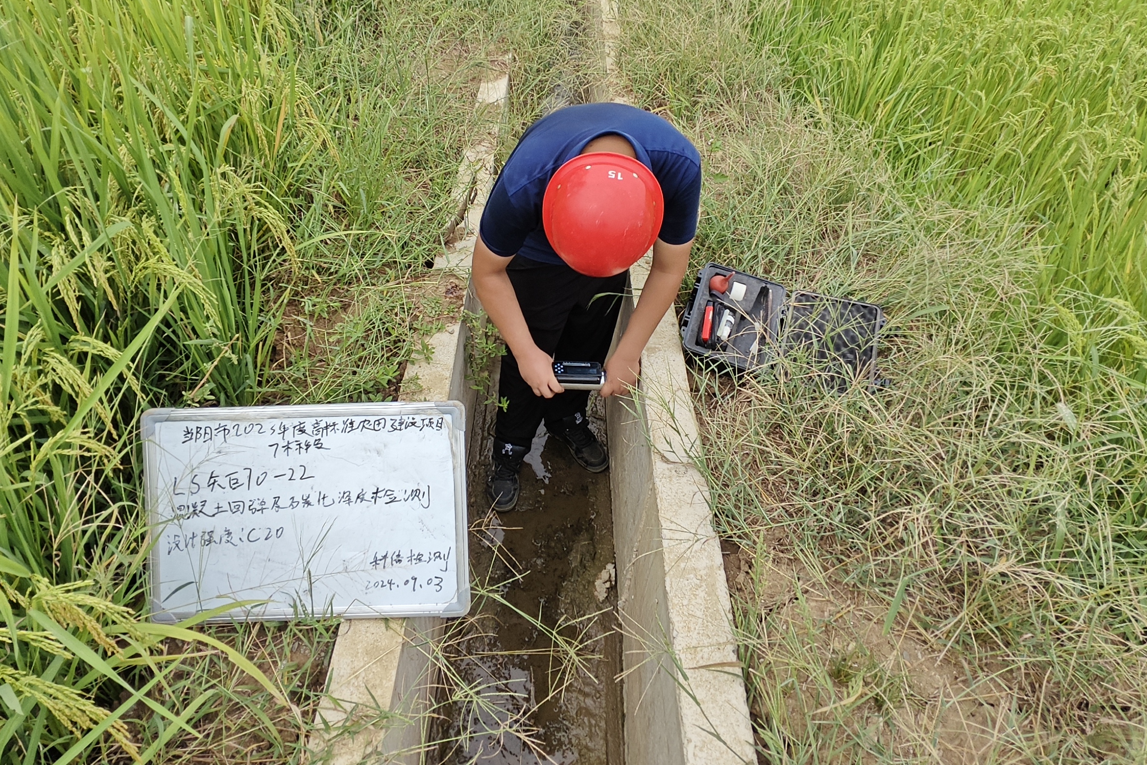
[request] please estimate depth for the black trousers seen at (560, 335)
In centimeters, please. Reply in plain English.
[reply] In this image, the depth of the black trousers seen at (560, 335) is roughly 207 centimetres.
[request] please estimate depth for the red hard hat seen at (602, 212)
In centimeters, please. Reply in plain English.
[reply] In this image, the depth of the red hard hat seen at (602, 212) is roughly 141 centimetres.
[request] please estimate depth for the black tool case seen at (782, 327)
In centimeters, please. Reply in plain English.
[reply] In this image, the depth of the black tool case seen at (782, 327) is roughly 196 centimetres.
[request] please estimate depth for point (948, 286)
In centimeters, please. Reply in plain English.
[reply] In this image, the depth of point (948, 286) is roughly 196 centimetres.
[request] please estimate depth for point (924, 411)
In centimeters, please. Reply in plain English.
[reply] In this image, the depth of point (924, 411) is roughly 174 centimetres.
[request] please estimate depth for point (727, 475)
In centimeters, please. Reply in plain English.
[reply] In this image, the depth of point (727, 475) is roughly 172 centimetres.
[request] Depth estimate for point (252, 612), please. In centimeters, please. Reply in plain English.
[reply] The camera is separated from point (252, 612) by 144 centimetres.
